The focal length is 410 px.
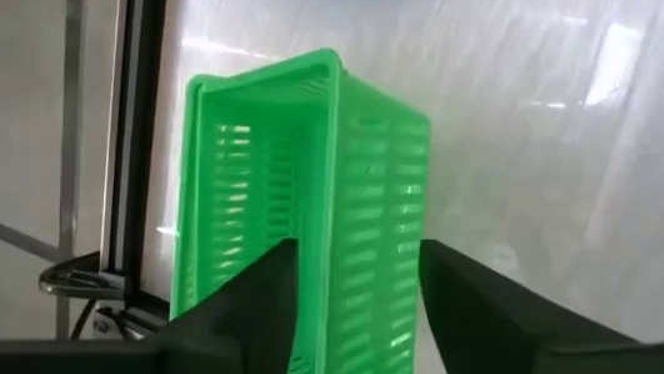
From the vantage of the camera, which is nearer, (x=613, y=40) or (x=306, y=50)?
(x=613, y=40)

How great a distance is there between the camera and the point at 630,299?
20.9 cm

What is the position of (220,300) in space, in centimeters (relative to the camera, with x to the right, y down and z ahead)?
(-1.9, 2.0, 7.0)

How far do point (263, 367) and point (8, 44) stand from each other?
76.63 inches

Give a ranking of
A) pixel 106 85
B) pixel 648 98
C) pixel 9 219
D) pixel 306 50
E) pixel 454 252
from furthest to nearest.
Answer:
1. pixel 9 219
2. pixel 106 85
3. pixel 306 50
4. pixel 648 98
5. pixel 454 252

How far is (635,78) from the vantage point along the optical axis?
0.191 m

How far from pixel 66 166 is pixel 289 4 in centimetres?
155.3

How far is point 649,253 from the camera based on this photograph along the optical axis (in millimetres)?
202

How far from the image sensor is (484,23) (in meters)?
0.208

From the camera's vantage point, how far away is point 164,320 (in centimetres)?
29.4

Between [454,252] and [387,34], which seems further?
[387,34]

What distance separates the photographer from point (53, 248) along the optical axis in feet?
5.247

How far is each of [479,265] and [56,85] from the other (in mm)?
1737

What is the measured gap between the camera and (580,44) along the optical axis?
0.196 metres

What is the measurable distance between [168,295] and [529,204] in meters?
0.262

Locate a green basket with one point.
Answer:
(294, 218)

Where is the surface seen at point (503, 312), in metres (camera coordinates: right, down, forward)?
(0.028, 0.021, 0.067)

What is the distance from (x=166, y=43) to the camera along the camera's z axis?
27.2 centimetres
